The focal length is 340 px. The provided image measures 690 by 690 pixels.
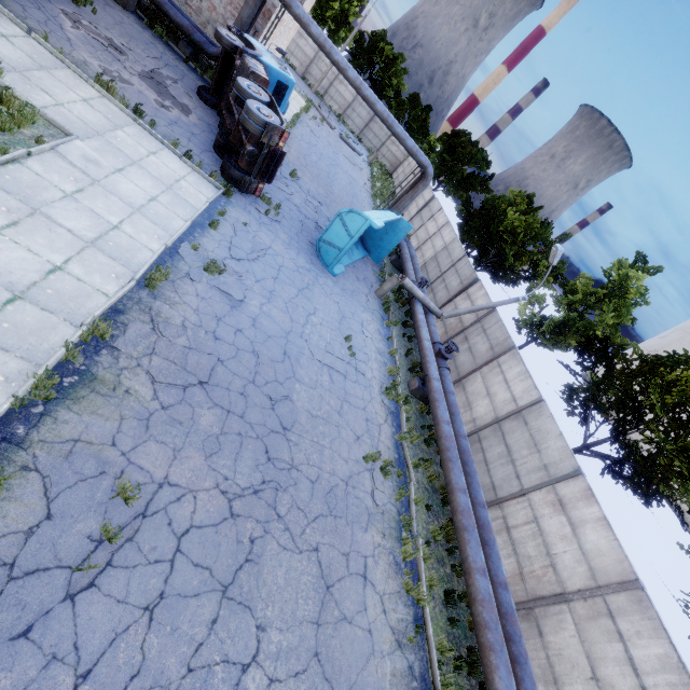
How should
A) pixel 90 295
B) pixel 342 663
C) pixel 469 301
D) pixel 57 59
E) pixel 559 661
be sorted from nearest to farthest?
1. pixel 342 663
2. pixel 90 295
3. pixel 559 661
4. pixel 57 59
5. pixel 469 301

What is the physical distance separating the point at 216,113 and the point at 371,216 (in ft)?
29.3

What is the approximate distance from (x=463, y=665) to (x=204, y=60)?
27.3 metres

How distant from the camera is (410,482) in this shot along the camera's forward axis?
1037 cm

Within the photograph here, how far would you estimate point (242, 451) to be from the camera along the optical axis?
7.07 m

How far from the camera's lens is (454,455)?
1074cm

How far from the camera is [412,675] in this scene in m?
6.93

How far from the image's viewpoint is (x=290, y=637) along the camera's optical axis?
18.9 ft

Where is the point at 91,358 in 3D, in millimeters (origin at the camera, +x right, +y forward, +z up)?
(-4421, 6008, -235)

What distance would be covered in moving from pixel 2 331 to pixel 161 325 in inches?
95.6

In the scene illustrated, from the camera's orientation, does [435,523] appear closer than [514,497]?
Yes

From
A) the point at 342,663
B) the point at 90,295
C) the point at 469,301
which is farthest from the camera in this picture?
the point at 469,301

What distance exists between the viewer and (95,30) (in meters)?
12.4

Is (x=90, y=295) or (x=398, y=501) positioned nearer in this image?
(x=90, y=295)

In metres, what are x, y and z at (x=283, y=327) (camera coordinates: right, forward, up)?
(-1.87, 10.40, 0.54)

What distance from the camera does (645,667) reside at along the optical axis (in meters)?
7.55

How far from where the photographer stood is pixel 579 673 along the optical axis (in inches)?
325

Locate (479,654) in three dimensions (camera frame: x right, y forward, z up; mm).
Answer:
(3137, 8062, -7244)

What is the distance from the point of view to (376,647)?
6.73 meters

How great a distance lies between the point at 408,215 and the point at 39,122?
2884cm

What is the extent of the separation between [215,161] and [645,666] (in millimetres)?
19153

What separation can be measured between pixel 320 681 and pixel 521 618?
22.9ft

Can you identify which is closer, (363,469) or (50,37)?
(363,469)
